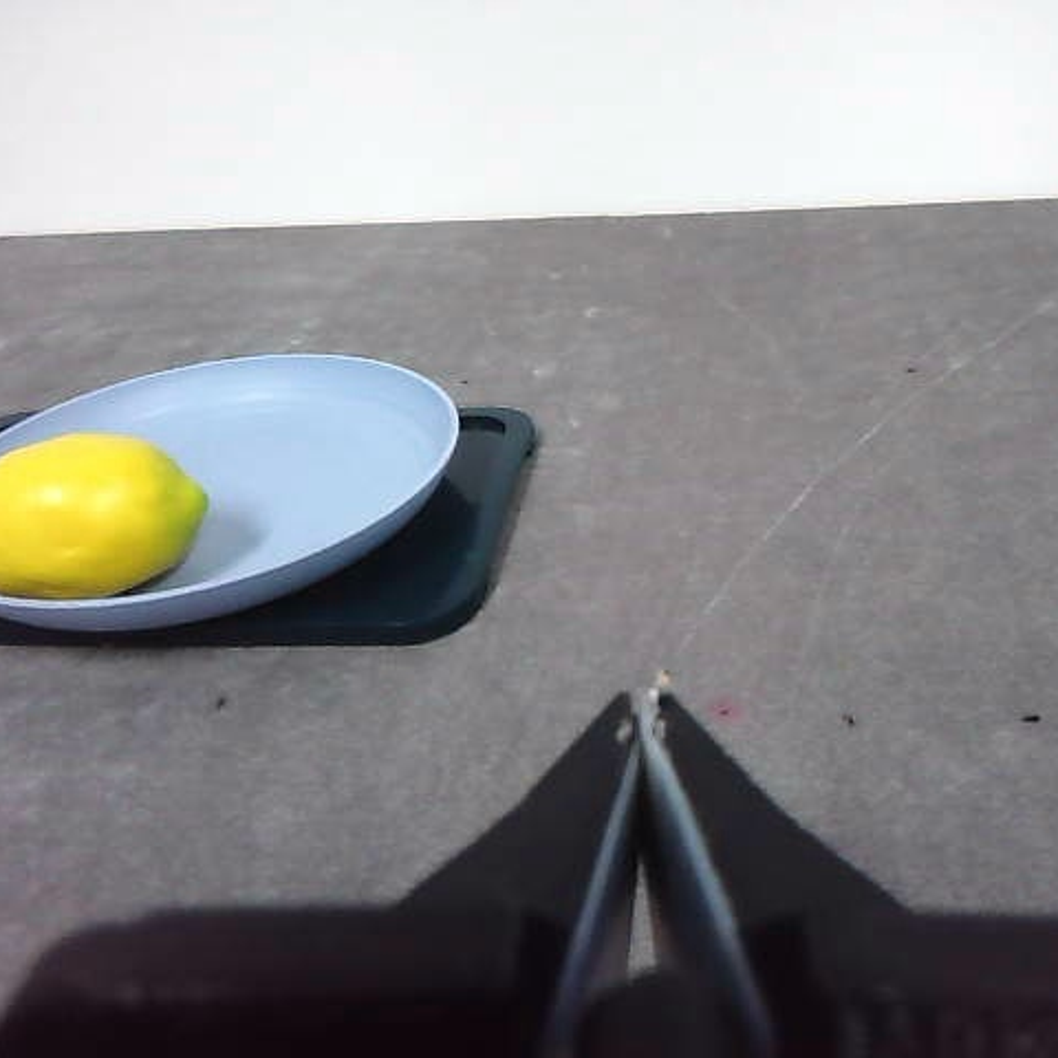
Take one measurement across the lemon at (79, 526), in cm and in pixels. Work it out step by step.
Real size ≈ 5.7 cm
Opposite edges: (79, 433), (79, 596)
Size in the image = 596 - 433 = 163 px
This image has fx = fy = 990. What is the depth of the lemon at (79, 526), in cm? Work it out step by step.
Distance from the camera = focal length × real size / size in the image = 990 × 5.7 / 163 = 34.6 cm
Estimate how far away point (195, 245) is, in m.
0.74
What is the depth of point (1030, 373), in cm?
48.5
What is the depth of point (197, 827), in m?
0.28
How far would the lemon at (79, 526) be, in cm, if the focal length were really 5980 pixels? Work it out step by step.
Distance from the camera = focal length × real size / size in the image = 5980 × 5.7 / 163 = 209.1 cm
